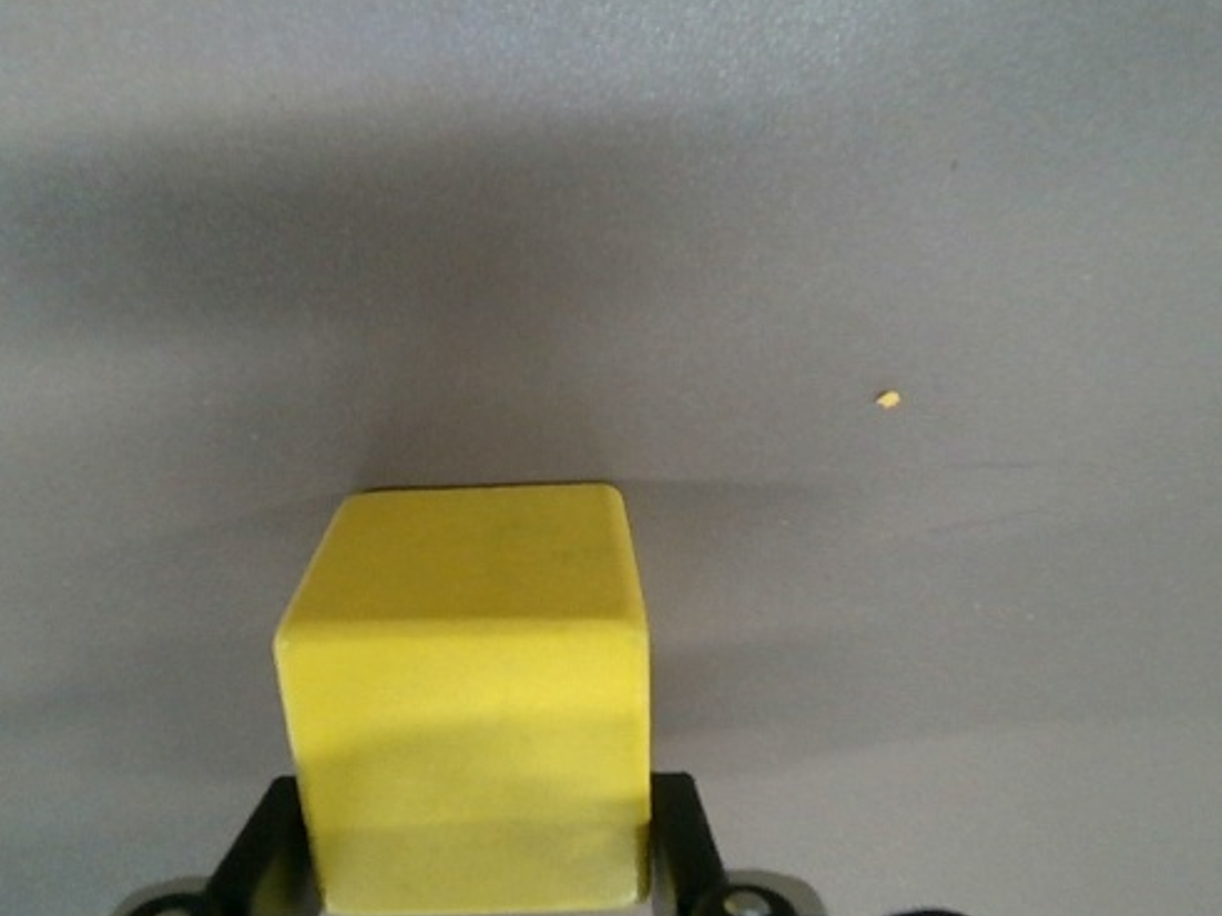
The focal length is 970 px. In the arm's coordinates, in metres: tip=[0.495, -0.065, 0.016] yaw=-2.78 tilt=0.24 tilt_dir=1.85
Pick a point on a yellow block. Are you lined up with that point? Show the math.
Yellow block: pixel (459, 640)
Going straight down, the gripper lands at: (482, 820)
Offset right in the image ≈ 0.001 m
Offset up in the image ≈ 0.047 m
Image right, in the arm's axes = (cos(yaw), sin(yaw)) = (cos(-2.78), sin(-2.78)) = (-0.935, -0.354)
Image up, in the arm's axes = (-sin(yaw), cos(yaw)) = (0.354, -0.935)
Move = offset right × image right + offset up × image up = 0.001 × (-0.935, -0.354) + 0.047 × (0.354, -0.935) = (0.016, -0.044) m
New position = tip + move = (0.495, -0.065) + (0.016, -0.044) = (0.511, -0.109) m
Distance to move = √(0.016² + (-0.044)²) = 0.047 m
Lined up (within 0.02 m)? 0.047 ≥ 0.02, so no
